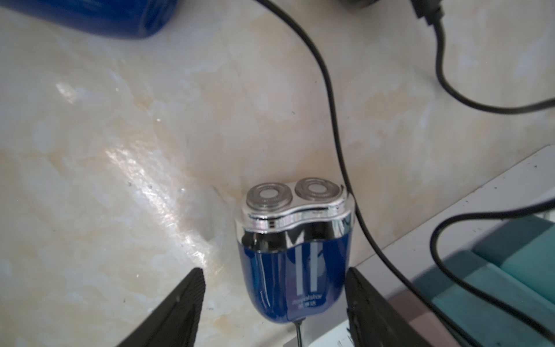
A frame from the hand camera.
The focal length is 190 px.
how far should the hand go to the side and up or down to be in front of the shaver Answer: right 0.7 centimetres and up 2.3 centimetres
